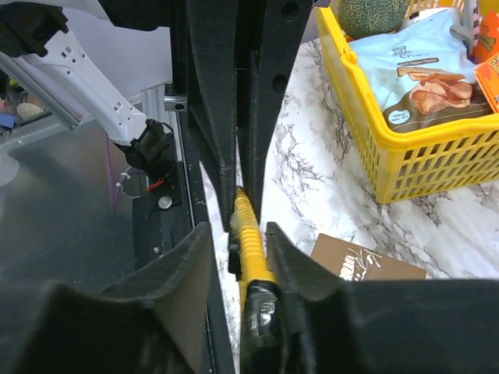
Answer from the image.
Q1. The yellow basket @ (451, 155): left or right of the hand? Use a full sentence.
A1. Relative to the gripper, the yellow basket @ (451, 155) is on the right.

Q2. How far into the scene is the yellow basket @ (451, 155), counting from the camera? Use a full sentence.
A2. By my estimate, the yellow basket @ (451, 155) is 0.390 meters from the camera.

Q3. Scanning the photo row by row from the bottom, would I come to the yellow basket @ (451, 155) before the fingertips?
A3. No.

